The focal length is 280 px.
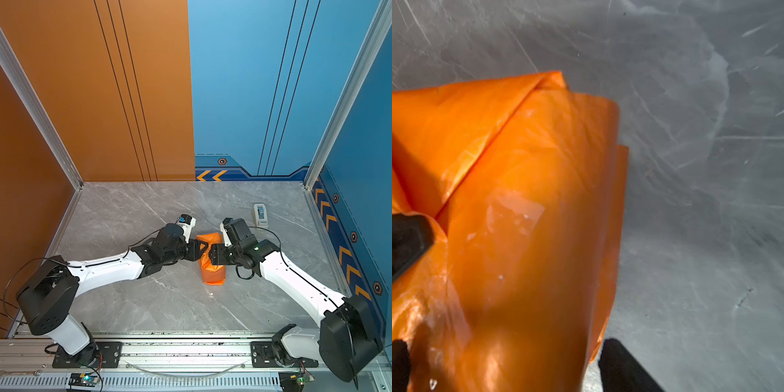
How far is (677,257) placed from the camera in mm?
207

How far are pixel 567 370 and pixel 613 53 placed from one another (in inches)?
7.72

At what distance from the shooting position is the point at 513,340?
0.08 m

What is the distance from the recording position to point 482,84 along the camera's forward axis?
86mm

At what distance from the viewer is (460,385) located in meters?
0.08

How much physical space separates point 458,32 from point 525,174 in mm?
218

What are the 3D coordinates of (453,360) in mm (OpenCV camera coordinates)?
(-40, 47, 79)

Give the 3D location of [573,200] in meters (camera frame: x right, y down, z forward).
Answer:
(-0.005, 0.001, 0.090)

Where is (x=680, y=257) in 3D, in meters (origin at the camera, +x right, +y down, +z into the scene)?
(0.055, 0.036, 0.207)

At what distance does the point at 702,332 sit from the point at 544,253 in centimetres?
15.5

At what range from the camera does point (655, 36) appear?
0.712ft

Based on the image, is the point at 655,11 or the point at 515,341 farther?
the point at 655,11

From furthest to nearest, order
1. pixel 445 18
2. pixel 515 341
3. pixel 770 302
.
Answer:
pixel 445 18, pixel 770 302, pixel 515 341

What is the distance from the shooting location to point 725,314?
8.01 inches

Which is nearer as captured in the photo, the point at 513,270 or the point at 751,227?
the point at 513,270

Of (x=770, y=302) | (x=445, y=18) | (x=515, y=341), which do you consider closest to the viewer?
(x=515, y=341)

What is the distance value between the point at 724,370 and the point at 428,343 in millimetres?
182

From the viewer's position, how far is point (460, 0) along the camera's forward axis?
0.761 ft

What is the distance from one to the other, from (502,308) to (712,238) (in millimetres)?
159

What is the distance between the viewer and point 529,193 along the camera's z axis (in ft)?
0.28

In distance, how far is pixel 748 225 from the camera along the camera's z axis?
20.6cm

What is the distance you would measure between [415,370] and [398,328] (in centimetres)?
1.4

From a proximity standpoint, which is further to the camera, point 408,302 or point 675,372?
point 675,372
